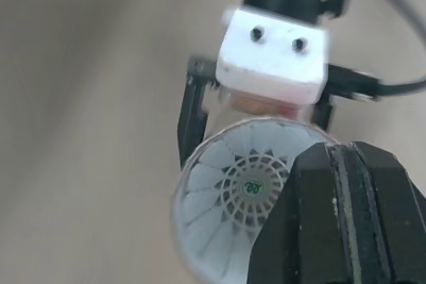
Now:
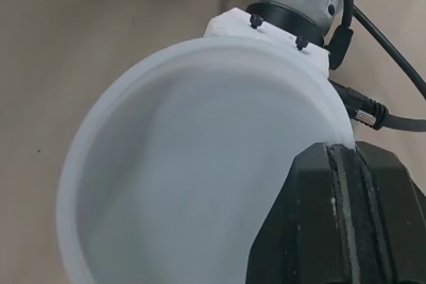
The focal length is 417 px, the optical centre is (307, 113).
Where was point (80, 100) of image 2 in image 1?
[18, 146]
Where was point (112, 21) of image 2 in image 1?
[35, 72]
